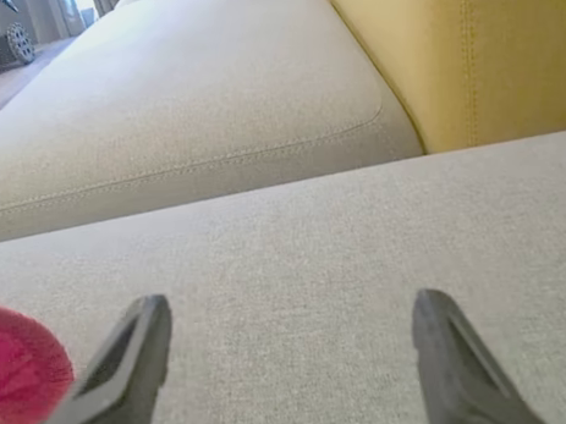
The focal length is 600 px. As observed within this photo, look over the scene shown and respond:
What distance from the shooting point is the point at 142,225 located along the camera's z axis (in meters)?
0.40

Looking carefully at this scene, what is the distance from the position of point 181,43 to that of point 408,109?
0.41 meters

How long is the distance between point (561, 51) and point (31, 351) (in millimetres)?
468

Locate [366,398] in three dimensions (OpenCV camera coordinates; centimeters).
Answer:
(3.0, 6.8, 21.4)

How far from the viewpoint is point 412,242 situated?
299mm

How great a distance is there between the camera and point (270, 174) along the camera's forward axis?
23.12 inches

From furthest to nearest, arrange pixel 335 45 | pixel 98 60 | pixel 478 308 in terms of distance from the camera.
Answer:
pixel 98 60
pixel 335 45
pixel 478 308

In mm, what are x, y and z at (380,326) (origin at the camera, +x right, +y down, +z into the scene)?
(40, 48, 246)

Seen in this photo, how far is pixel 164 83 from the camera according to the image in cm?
73.7

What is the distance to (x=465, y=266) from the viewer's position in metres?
0.27

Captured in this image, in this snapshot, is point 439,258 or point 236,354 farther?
point 439,258

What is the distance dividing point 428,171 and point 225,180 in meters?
0.25

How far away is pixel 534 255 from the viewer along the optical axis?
0.887ft

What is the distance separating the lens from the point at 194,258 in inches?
13.07

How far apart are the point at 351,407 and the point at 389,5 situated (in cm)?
56.1

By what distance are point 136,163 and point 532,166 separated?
0.38 meters

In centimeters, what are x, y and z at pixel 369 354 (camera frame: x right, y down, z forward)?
(3.4, 5.6, 23.3)

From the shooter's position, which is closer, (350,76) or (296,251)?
(296,251)

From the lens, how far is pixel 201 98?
667mm

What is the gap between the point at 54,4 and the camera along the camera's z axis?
3.65m

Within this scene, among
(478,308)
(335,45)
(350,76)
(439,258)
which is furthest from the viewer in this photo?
(335,45)

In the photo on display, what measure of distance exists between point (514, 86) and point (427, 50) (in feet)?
0.29

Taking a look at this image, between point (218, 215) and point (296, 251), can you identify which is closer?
point (296, 251)
